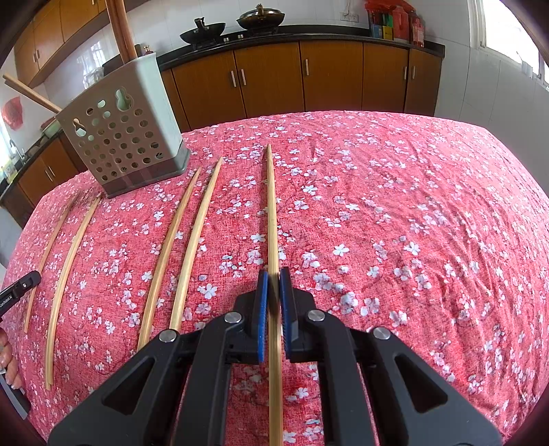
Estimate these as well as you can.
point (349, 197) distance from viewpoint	0.166 metres
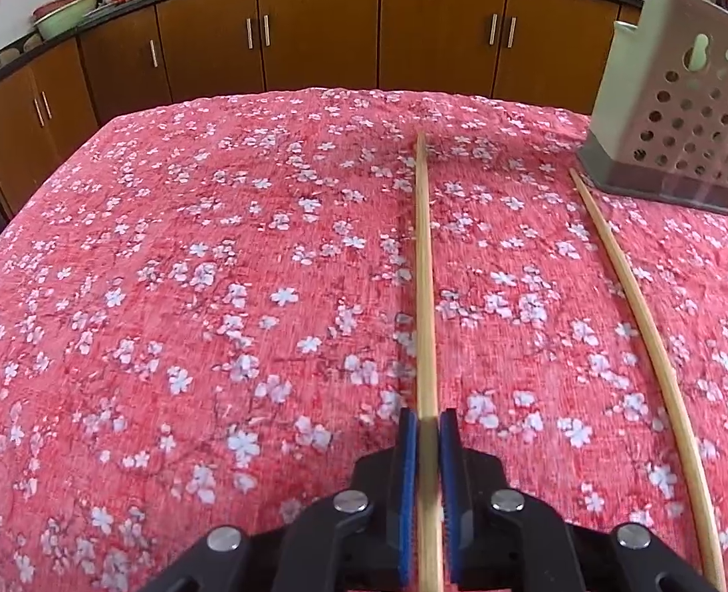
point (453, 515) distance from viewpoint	0.068 metres
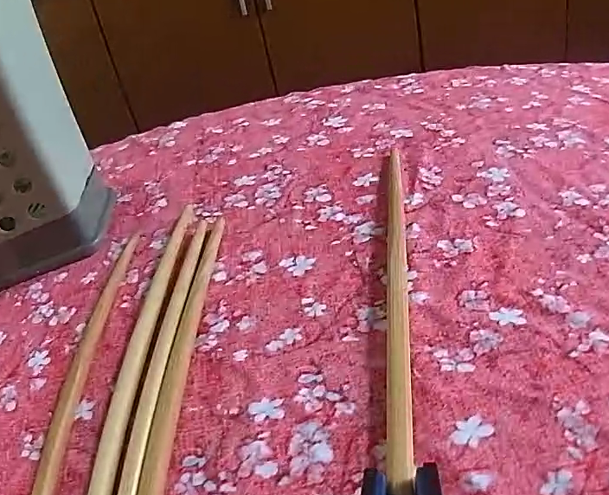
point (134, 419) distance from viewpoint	0.155 metres
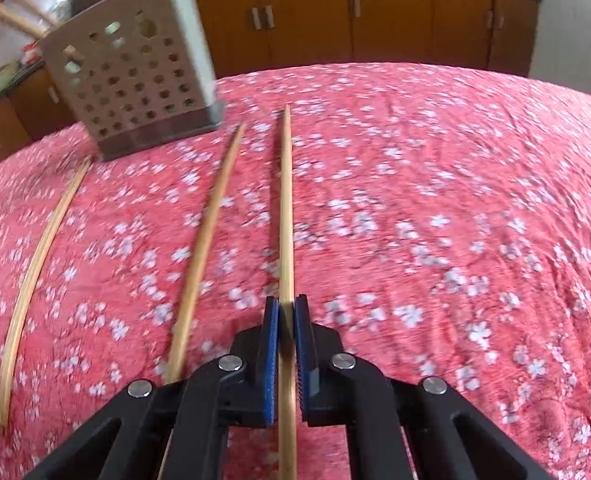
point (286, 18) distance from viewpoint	0.965 metres
